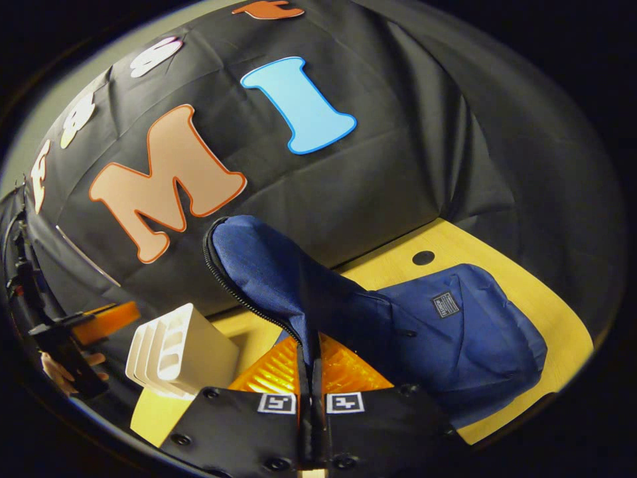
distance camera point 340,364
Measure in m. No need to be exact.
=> 0.10
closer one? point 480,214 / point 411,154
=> point 411,154
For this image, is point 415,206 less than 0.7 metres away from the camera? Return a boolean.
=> True
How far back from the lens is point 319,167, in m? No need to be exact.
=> 0.43
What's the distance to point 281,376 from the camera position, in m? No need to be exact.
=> 0.08
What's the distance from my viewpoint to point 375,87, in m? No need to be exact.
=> 0.36
